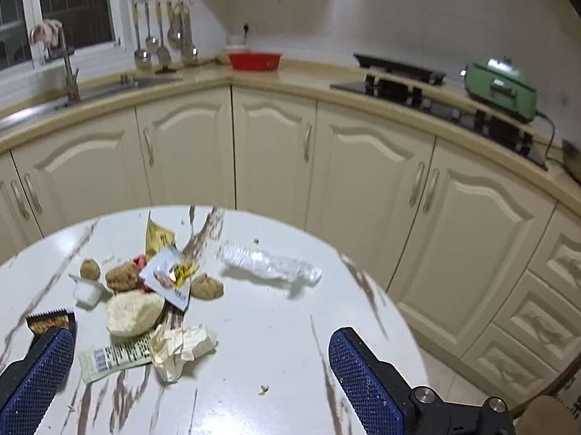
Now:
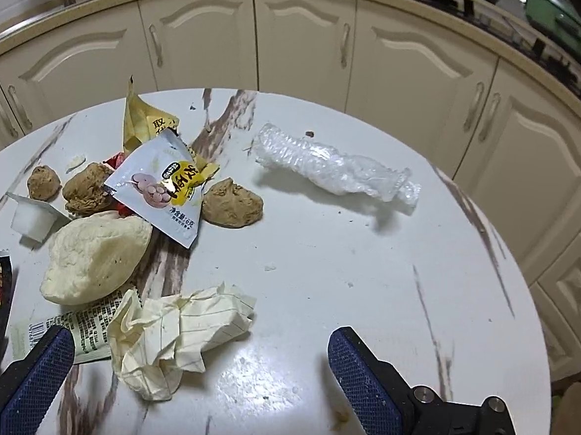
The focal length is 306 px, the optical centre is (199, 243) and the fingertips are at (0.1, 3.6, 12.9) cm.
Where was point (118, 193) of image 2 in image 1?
[147, 281]
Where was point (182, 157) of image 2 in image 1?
[179, 261]
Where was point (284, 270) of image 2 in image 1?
[234, 321]
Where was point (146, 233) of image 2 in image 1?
[162, 302]
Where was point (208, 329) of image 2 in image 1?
[195, 342]
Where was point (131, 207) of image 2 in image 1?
[153, 288]
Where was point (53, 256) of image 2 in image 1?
[108, 313]
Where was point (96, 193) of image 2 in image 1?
[130, 279]
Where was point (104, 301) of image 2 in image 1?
[140, 336]
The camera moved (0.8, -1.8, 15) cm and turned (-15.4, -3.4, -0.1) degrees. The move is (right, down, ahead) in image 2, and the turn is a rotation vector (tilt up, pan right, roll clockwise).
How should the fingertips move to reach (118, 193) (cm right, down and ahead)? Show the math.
In image 1: (147, 281)
Lens distortion: small
Corrected for the turn = (147, 281) rotated by (15.4, 3.4, 0.1) degrees = (166, 198)
Disparity in x = 166 - 118 = 48 px
Pixels from centre = 166 - 199 = -33 px
Depth = (focal length * move right - pixels from centre * move ahead) / disparity = (306 * 0.8 - (-33) * 15) / 48 = (244.8 - (-495)) / 48 = 739.8 / 48 = 15.4 cm
Right of the camera = (x - centre x) * depth / focal length = (118 - 199) * 15.4 / 306 = -4.1 cm
Down from the camera = (y - centre y) * depth / focal length = (193 - 243) * 15.4 / 306 = -2.5 cm
From the fingertips = (right, down, depth) - fingertips = (-4.1, -2.5, 15.4) - (0.1, 3.6, 12.9) = (-4.2, -6.1, 2.5) cm
Would the fingertips close on that exact spot? no
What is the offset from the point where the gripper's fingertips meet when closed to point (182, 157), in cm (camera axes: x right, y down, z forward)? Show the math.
In image 1: (179, 261)
Lens distortion: too large to triangulate
Depth ~ 18.1 cm
Right of the camera ~ -1.0 cm
Down from the camera ~ -5.3 cm
From the fingertips = (right, down, depth) - fingertips = (-1.0, -5.3, 18.1) - (0.1, 3.6, 12.9) = (-1.1, -8.9, 5.2) cm
Would the fingertips close on that exact spot? no
